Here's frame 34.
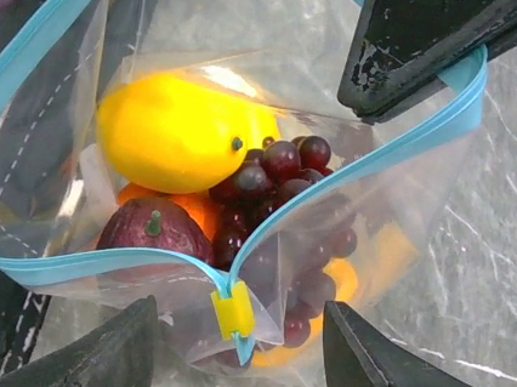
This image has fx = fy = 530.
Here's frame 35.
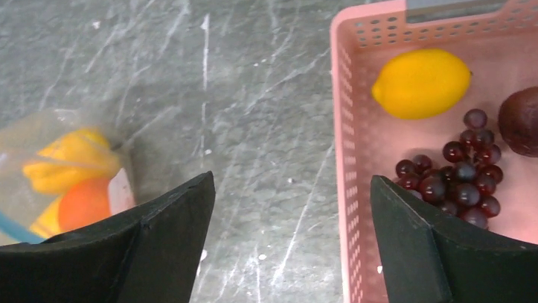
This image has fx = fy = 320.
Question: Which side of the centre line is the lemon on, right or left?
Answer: right

